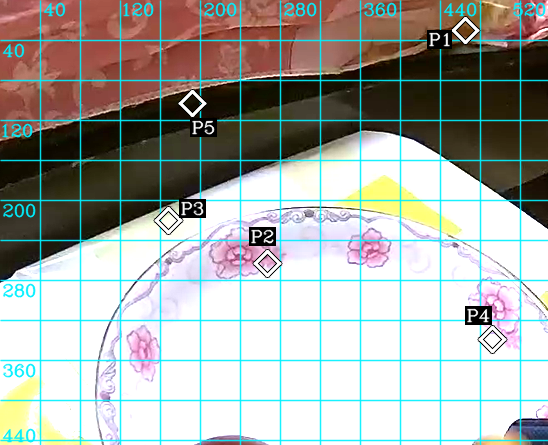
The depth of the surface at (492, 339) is 24.5 cm.
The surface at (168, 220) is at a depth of 29.8 cm.
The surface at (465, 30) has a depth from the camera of 41.9 cm.
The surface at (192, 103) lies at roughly 31.4 cm from the camera.
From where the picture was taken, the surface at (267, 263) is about 26.7 cm away.
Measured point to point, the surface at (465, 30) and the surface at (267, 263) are 26.3 cm apart.
